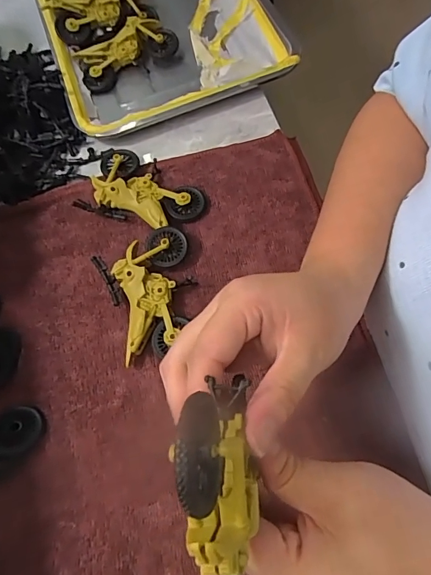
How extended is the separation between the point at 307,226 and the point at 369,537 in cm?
25.7

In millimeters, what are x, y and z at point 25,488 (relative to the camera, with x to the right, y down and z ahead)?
(-137, 146, 334)

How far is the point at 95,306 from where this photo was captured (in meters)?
0.380

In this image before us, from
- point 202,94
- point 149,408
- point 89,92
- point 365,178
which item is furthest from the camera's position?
point 89,92

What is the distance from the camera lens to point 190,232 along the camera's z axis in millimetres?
391

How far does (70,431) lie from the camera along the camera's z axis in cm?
34.1

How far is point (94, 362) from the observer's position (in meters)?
0.360

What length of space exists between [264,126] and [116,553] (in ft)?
1.310

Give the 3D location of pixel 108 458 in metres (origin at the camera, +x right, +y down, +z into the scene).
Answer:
(-0.077, 0.125, 0.328)

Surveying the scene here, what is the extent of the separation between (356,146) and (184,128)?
0.212 metres

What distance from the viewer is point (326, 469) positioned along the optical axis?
0.198 metres

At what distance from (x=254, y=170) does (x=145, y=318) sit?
0.180 m

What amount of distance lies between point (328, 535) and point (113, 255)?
294mm

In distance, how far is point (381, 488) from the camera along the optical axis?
19.5cm

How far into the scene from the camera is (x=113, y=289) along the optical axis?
0.371 m

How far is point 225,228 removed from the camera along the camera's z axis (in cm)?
39.1

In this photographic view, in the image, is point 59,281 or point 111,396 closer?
point 111,396

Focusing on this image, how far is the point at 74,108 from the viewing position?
1.493ft

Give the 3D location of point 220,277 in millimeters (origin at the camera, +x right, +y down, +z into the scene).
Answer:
(8, -12, 371)

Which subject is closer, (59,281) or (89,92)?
(59,281)

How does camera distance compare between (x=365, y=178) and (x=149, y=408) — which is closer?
(x=365, y=178)

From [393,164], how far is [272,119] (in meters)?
0.195

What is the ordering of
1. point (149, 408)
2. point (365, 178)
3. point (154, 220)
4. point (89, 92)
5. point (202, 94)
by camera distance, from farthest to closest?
point (89, 92)
point (202, 94)
point (154, 220)
point (149, 408)
point (365, 178)
